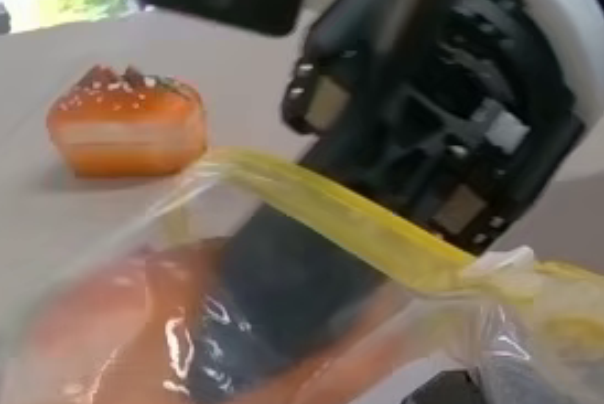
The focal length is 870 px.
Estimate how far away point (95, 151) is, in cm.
39.6
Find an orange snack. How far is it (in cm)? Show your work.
Location: (124, 124)
Opposite edges: (47, 121), (203, 121)
Size in the image = 203 − 47 = 156 px
True size ≈ 7.2 cm
Distance = focal length × true size ÷ size in the image = 870 × 7.2 ÷ 156 = 40.2 cm
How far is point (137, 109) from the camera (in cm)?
38.7
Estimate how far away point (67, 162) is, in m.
0.41
